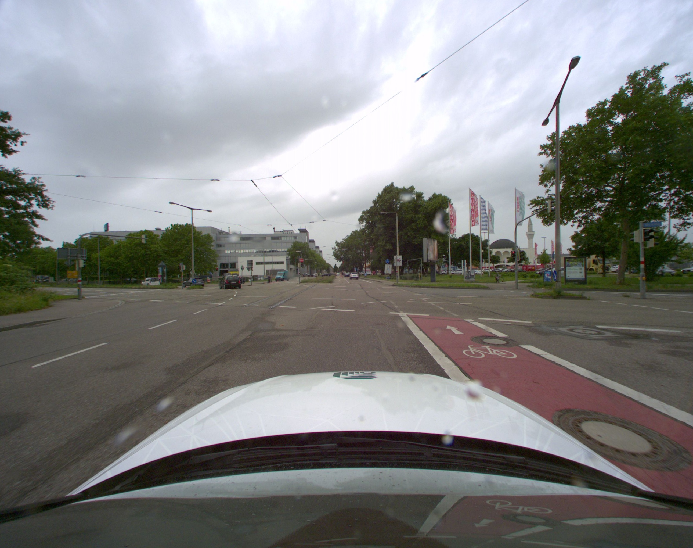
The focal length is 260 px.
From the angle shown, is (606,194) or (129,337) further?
(606,194)

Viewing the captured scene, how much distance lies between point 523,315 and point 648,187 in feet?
60.1

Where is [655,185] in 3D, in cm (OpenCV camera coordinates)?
(1842, -521, 1519)

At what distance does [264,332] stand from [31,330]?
788 centimetres

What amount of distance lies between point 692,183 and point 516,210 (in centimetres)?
1748

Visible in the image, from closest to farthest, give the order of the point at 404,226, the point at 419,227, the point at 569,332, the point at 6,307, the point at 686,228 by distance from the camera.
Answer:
the point at 569,332
the point at 6,307
the point at 686,228
the point at 419,227
the point at 404,226

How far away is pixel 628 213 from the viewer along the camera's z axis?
1734 cm

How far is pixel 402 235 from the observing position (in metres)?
56.9

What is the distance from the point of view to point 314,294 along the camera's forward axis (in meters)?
18.8

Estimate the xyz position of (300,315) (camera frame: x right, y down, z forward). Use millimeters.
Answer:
(-1694, 1502, 9646)

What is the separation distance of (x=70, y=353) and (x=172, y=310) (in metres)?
7.56

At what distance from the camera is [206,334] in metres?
6.89

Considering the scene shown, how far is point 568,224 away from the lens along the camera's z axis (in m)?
23.3

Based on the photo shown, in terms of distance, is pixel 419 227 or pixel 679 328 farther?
pixel 419 227

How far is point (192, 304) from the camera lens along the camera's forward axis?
47.5 feet

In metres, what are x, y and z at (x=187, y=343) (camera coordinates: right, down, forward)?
(-3.72, 1.59, 6.15)

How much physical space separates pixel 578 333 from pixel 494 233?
1519 inches

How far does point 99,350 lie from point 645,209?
3204 cm

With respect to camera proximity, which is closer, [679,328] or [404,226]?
[679,328]

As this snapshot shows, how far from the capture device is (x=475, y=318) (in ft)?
27.1

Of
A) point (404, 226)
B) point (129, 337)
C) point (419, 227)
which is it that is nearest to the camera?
point (129, 337)

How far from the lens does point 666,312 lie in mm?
8279

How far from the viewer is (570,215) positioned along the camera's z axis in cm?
2137
